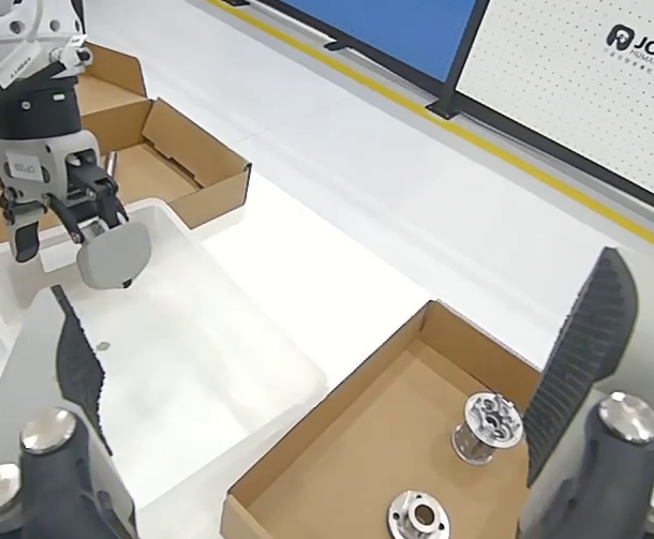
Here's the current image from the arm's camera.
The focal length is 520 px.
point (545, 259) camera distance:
167.8 cm
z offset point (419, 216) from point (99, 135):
99.3 cm
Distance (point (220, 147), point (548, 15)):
161.6 cm
